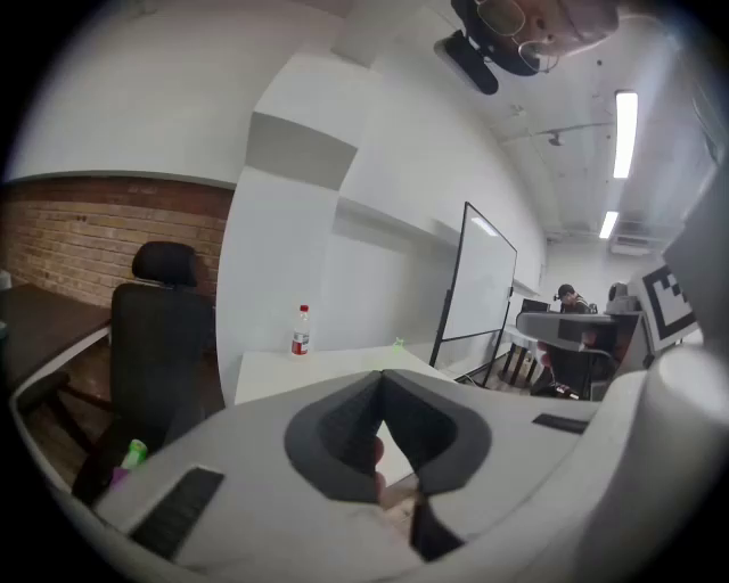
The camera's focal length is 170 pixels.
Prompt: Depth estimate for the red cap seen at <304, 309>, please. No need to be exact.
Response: The camera is 0.60 m from the red cap seen at <304, 309>.

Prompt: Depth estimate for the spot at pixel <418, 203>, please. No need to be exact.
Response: The camera is 0.92 m from the spot at pixel <418, 203>.

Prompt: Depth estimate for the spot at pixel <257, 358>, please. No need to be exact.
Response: The camera is 0.56 m from the spot at pixel <257, 358>.

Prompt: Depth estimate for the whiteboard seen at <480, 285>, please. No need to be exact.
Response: The camera is 1.11 m from the whiteboard seen at <480, 285>.

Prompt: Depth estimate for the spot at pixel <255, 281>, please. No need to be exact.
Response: The camera is 0.57 m from the spot at pixel <255, 281>.

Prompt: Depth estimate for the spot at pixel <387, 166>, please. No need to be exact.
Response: The camera is 0.78 m from the spot at pixel <387, 166>.

